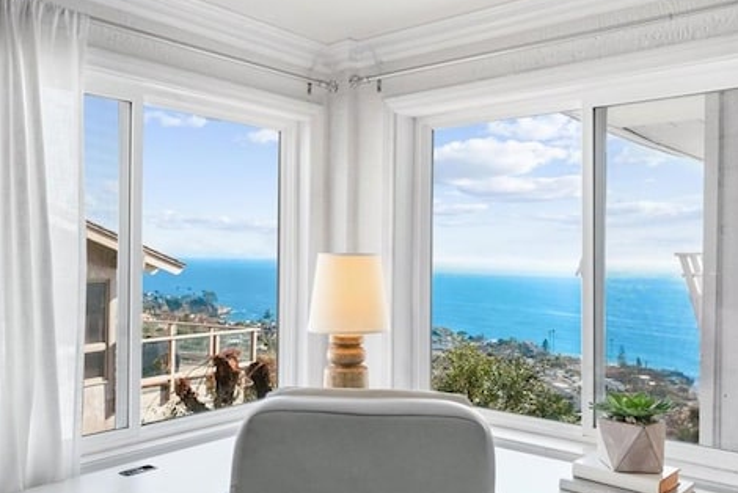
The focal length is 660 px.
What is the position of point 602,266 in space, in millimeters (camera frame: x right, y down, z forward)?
(919, 78, 2612)

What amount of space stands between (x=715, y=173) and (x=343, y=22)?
1.59 m

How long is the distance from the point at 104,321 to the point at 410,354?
1407 millimetres

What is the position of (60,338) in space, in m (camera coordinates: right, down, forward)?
(-1.02, 0.30, 2.18)

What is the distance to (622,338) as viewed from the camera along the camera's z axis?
2559mm

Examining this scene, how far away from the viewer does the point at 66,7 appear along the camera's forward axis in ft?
7.50

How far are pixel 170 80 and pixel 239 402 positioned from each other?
1.45 meters

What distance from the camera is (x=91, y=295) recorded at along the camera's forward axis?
246cm

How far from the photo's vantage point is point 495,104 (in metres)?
2.89

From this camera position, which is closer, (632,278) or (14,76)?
(14,76)

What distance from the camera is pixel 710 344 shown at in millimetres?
2342

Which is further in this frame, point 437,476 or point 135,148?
point 135,148

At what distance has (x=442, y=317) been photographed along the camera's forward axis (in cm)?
315

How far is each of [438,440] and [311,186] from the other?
2.12 metres

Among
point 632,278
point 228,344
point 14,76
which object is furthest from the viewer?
point 228,344

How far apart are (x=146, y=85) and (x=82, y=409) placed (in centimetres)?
124

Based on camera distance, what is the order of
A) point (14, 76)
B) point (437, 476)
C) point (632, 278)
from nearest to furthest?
point (437, 476) < point (14, 76) < point (632, 278)

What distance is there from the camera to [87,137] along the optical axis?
8.13 feet

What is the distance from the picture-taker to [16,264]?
206 centimetres

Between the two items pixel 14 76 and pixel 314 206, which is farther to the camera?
pixel 314 206

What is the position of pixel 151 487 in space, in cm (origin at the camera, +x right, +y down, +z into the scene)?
(-69, 77, 210)

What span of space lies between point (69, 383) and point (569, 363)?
1.89m

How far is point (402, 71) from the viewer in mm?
3003
